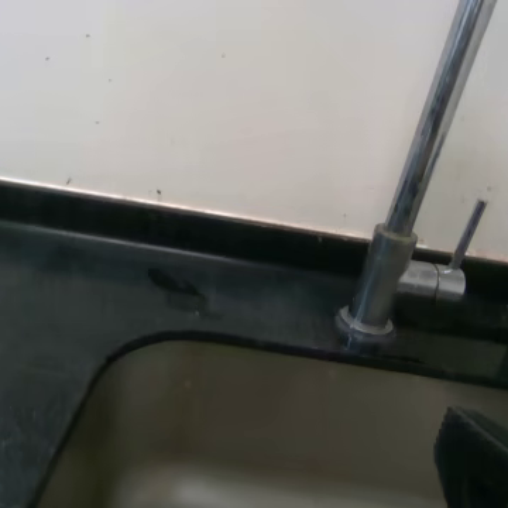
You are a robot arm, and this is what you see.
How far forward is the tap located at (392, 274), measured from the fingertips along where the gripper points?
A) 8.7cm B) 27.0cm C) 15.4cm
B
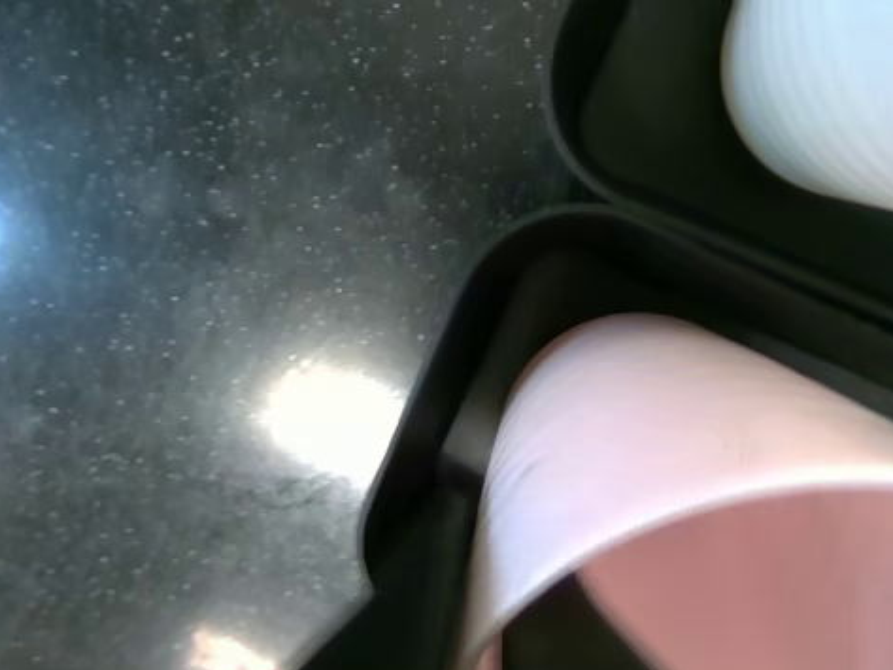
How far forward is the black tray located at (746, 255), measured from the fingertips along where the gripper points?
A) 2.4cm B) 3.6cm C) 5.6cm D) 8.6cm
C
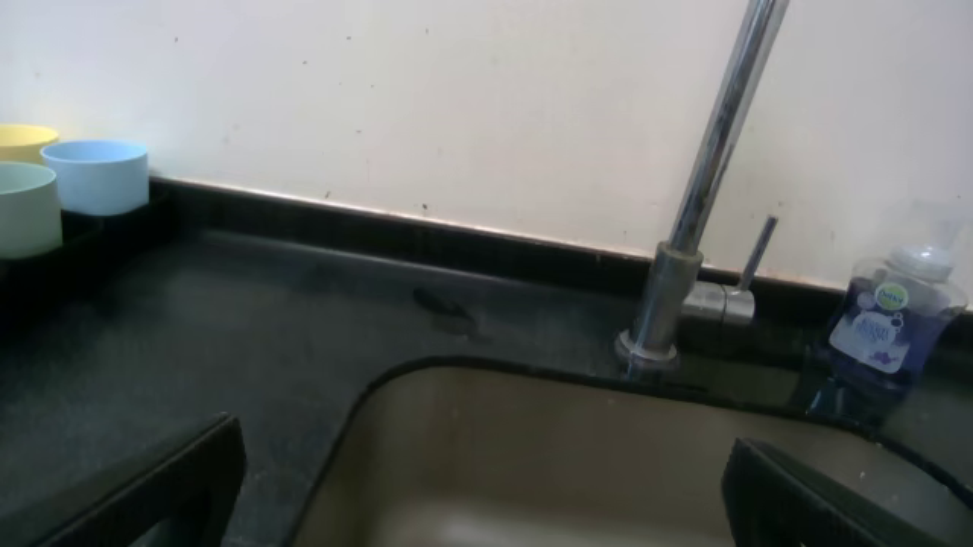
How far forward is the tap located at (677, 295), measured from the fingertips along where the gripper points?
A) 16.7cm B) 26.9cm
B
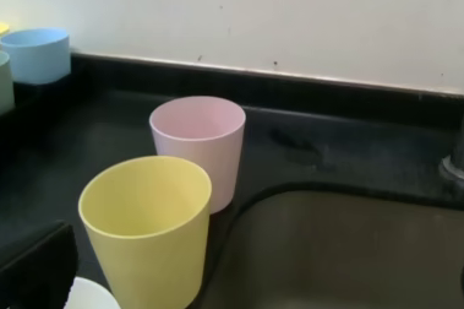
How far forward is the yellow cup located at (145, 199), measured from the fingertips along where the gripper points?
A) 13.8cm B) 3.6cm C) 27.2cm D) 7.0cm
A
